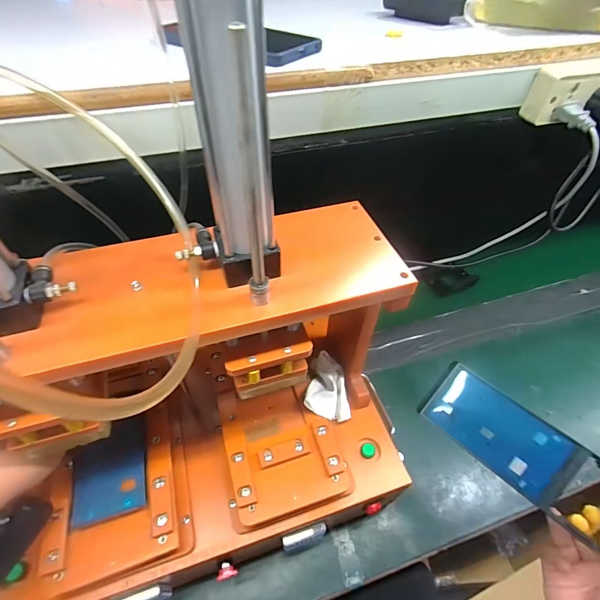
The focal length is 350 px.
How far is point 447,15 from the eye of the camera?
1.574ft

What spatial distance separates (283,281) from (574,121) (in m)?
0.380

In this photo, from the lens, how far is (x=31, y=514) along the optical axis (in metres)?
0.313

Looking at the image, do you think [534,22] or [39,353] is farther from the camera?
[534,22]

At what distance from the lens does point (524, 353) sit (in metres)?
0.659

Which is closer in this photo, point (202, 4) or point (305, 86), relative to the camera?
point (202, 4)

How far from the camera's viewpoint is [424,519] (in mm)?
481

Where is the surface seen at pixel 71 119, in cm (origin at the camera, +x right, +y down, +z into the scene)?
(-18.8, -14.7, 29.1)

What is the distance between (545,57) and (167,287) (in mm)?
471

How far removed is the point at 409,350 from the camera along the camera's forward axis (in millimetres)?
664

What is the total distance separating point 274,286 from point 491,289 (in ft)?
2.348

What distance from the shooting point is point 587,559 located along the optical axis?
371 mm

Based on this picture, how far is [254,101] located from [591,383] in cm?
74.8

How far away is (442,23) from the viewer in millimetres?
489

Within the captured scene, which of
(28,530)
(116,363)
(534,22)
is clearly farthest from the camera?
(534,22)

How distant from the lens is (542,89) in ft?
1.308

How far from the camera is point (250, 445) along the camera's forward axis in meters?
0.388

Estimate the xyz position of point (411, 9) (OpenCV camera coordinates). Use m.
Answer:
(0.153, -0.400, 0.499)

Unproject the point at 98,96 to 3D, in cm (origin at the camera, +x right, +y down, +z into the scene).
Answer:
(-16.2, -16.3, 28.5)

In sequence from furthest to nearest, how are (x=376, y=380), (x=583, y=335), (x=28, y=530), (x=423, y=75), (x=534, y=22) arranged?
(x=583, y=335) > (x=376, y=380) > (x=534, y=22) > (x=423, y=75) > (x=28, y=530)

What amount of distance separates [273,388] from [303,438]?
10.3cm

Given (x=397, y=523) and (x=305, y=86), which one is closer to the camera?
(x=305, y=86)

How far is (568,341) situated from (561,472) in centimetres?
43.5
